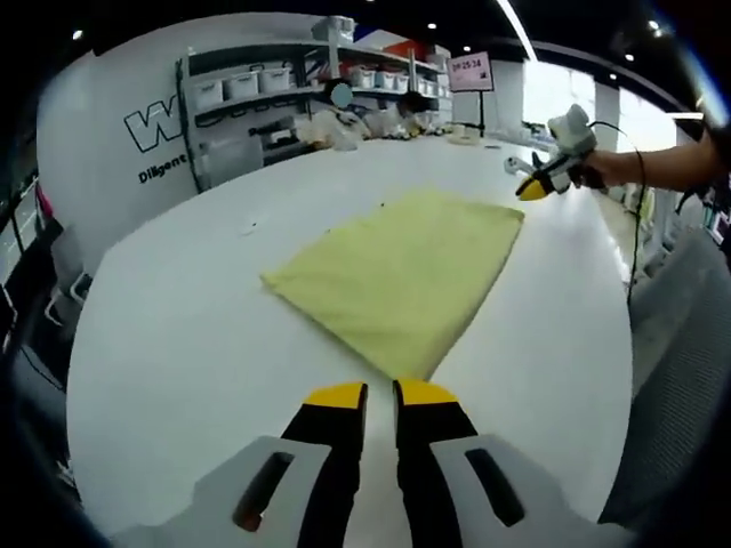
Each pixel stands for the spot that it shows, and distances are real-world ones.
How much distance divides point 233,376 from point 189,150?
261.9 centimetres

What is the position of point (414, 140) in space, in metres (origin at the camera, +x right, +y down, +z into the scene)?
(0.233, -0.724, 1.174)

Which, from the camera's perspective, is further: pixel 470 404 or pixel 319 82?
pixel 319 82

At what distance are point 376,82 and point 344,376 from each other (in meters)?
3.519

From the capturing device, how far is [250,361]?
0.184 meters

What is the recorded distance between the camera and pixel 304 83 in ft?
7.424

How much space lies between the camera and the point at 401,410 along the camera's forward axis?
0.266 ft

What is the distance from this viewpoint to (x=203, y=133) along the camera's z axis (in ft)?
5.611

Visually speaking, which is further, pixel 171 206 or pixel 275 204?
pixel 171 206

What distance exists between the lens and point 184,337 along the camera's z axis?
0.202m

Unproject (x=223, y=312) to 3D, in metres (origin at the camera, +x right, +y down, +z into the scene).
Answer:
(-0.165, 0.043, 0.233)

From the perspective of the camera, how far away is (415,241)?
311 mm

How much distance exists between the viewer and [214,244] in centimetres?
36.4

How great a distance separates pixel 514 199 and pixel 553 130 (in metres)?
0.205

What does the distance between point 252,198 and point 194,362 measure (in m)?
0.484

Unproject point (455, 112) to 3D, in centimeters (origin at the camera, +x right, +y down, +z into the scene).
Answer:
(172.7, -332.2, 399.3)

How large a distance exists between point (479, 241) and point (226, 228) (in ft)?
1.474

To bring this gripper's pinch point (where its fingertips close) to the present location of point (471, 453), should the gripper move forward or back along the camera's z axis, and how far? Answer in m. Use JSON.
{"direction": "back", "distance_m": 0.072}

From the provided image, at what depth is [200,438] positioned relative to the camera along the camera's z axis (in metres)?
0.120

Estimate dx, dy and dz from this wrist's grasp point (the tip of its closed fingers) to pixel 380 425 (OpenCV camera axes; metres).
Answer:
(0.009, 0.052, 0.017)

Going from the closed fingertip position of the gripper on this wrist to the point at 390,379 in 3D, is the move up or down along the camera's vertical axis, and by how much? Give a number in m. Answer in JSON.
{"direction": "down", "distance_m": 0.029}

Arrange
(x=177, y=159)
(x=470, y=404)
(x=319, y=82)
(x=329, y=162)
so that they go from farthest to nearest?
(x=319, y=82)
(x=177, y=159)
(x=329, y=162)
(x=470, y=404)

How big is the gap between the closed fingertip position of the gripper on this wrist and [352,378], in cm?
5.7

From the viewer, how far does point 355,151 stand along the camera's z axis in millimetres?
955

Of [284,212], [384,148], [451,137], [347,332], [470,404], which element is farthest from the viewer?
[451,137]

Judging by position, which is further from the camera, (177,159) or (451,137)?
(177,159)

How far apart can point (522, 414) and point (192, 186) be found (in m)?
2.766
